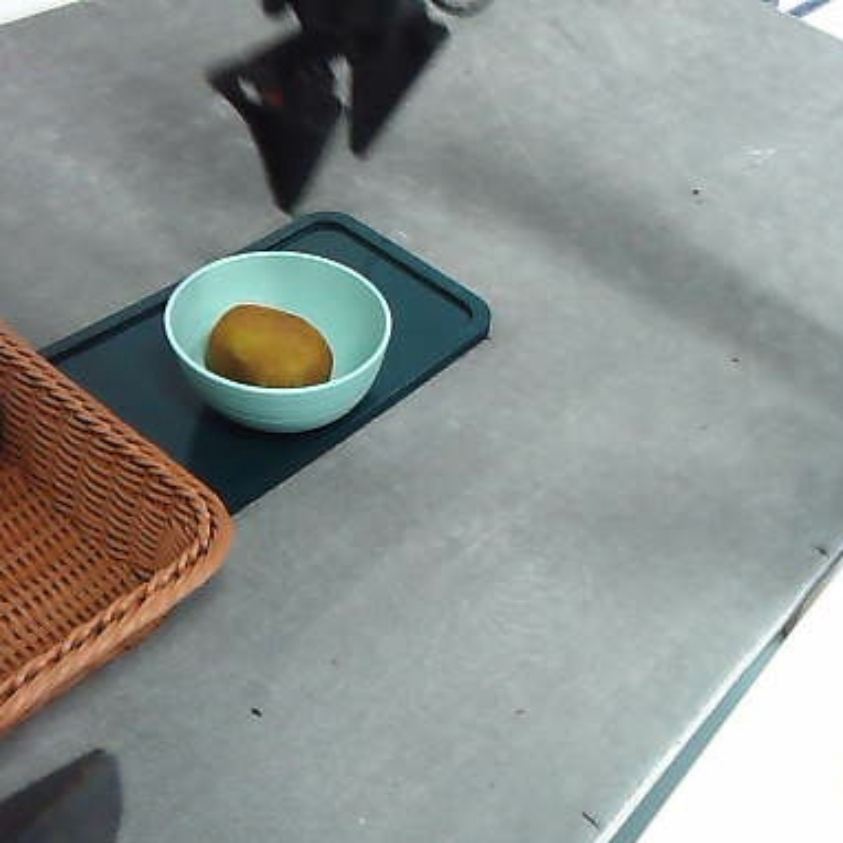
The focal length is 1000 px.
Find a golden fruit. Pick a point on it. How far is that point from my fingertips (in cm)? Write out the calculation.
Where the fingertips would meet: pixel (501, 771), depth ≈ 12.3 cm
Golden fruit: pixel (268, 345), depth ≈ 54.6 cm
Ahead = object depth - fingertip depth = 54.6 - 12.3 = 42.3 cm
Right of the fingertips ≈ -12.4 cm
Down from the fingertips ≈ -13.1 cm
Straight-line distance = sqrt(ahead^2 + right^2 + down^2) = sqrt(42.3^2 + (-12.4)^2 + (-13.1)^2) = 46.0 cm
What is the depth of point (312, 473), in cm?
55.6
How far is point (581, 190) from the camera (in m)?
0.772
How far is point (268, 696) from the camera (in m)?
0.463
